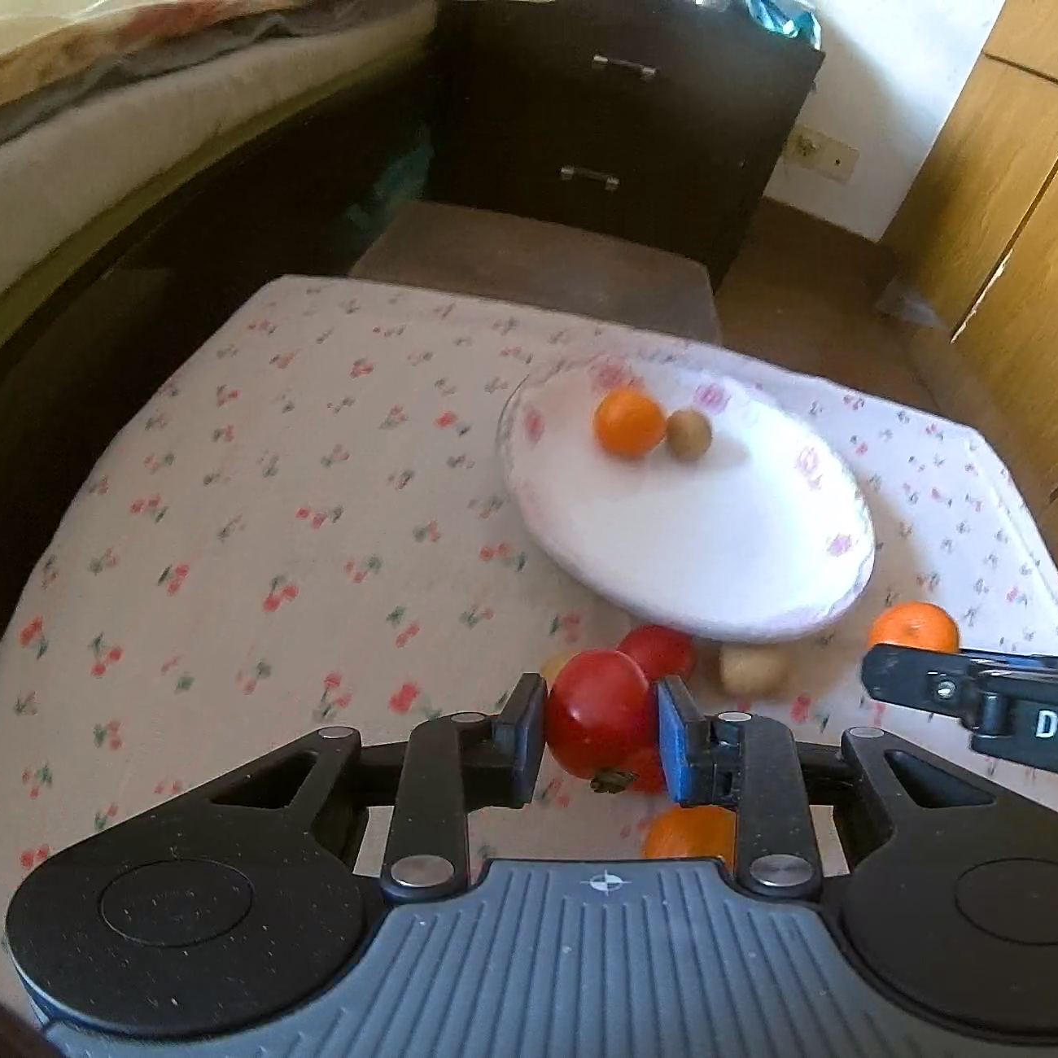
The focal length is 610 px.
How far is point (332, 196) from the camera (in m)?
0.52
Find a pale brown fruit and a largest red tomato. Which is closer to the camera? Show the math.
Pale brown fruit: at (686, 427), depth ~ 31.1 cm
Largest red tomato: at (600, 714), depth ~ 14.1 cm
Comparison: 14.1 < 31.1
Closer to the camera: largest red tomato
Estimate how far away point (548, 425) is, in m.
0.29
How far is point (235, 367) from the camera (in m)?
0.28
